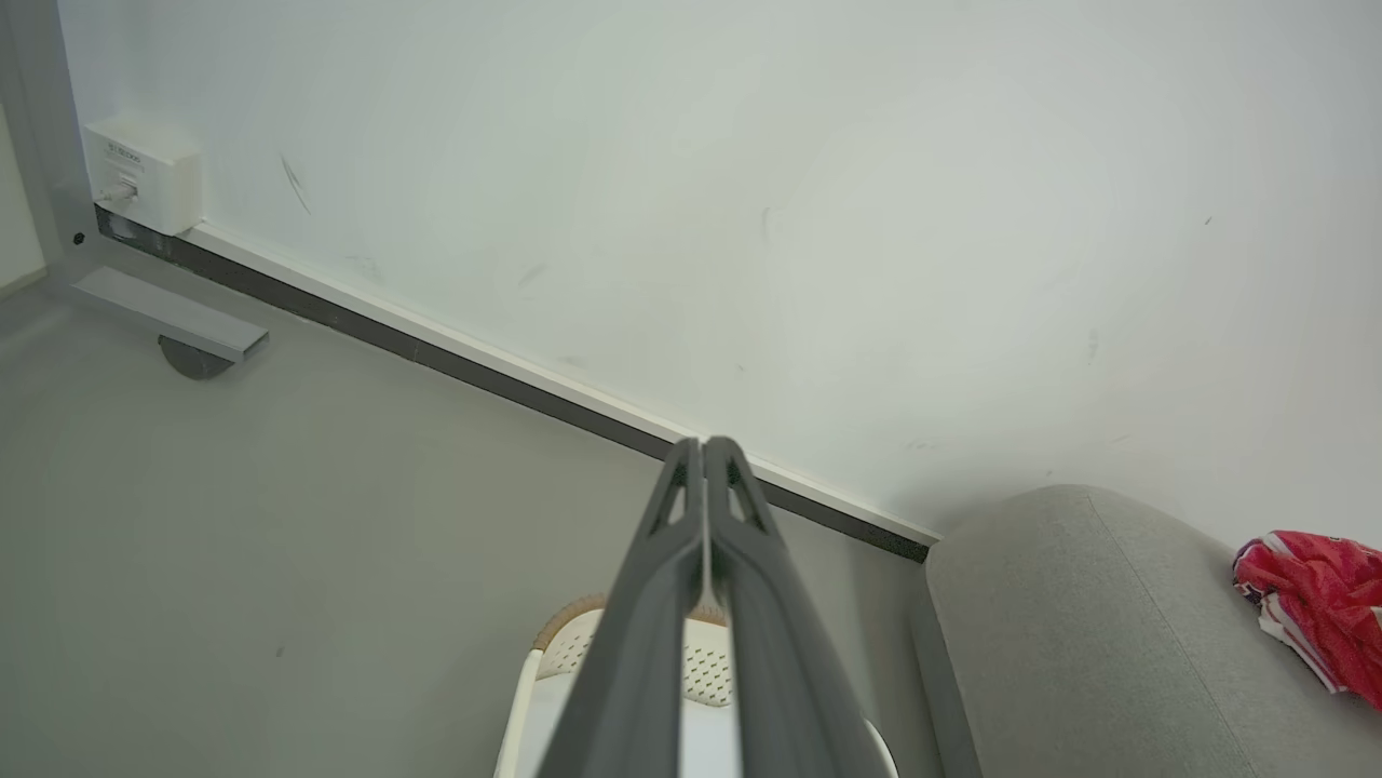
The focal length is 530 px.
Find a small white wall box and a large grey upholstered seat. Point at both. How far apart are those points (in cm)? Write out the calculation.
Small white wall box: pixel (141, 152), depth ≈ 49.7 cm
Large grey upholstered seat: pixel (1106, 671), depth ≈ 46.8 cm
Gap across the image ≈ 106.0 cm
Depth gap = 49.7 - 46.8 = 2.9 cm
Total distance = √(gap across the image² + depth gap²) = √(106.0² + 2.9²) = 106.0 cm
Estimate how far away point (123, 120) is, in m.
0.508
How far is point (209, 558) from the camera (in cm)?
44.3
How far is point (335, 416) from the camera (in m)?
0.589
